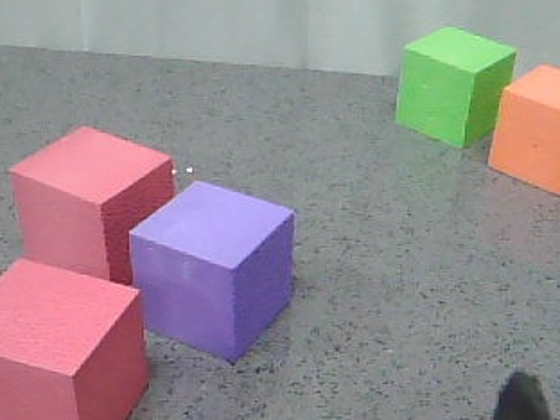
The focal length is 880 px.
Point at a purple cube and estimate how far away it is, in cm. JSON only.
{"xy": [212, 255], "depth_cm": 41.7}
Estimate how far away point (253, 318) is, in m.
0.452
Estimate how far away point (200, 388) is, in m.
0.432
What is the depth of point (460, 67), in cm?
61.4
